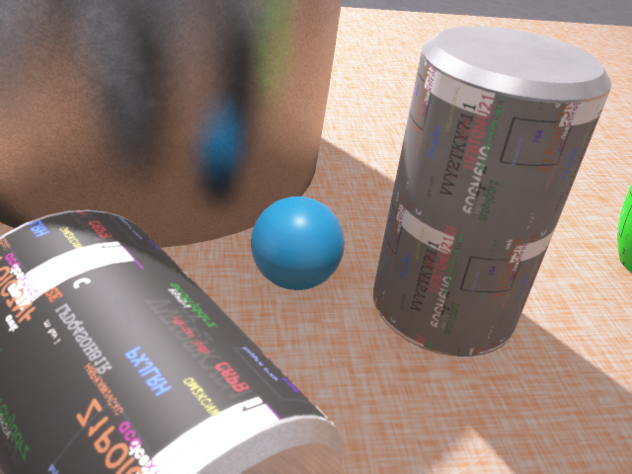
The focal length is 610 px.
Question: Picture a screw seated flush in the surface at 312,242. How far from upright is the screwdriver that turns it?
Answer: 53°

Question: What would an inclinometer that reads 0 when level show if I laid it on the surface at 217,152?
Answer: 88°

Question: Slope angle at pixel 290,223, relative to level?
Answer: 34°

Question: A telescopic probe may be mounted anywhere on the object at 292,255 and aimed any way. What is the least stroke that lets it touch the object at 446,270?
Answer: 0.6 inches

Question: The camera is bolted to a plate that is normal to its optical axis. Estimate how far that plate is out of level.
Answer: 55°

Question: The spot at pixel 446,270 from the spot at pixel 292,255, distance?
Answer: 2.6 inches

